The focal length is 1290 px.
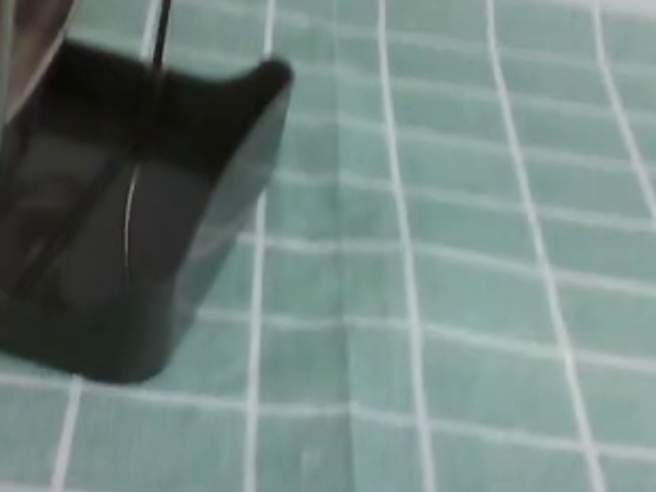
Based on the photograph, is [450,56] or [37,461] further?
[450,56]

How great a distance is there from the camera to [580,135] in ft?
1.715

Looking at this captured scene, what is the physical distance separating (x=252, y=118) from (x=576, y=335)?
0.134m

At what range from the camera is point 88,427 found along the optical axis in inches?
13.64

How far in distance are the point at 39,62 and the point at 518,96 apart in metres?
0.207

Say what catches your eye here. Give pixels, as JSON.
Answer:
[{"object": "rack", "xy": [173, 246]}]

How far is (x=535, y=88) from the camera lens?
548 millimetres

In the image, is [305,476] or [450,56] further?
[450,56]

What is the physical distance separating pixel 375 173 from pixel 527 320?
0.087m

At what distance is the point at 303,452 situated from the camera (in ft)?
1.162

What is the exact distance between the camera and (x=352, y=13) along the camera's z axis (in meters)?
0.568

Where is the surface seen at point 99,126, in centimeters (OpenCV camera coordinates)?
(-8.2, -4.3, 46.5)

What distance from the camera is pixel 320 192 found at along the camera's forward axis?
0.458 meters

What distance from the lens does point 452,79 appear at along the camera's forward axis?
1.770 feet

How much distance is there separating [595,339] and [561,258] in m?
0.042

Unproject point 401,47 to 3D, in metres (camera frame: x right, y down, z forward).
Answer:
(0.031, -0.083, 0.552)

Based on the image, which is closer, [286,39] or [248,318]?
[248,318]

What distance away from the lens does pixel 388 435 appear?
366 mm
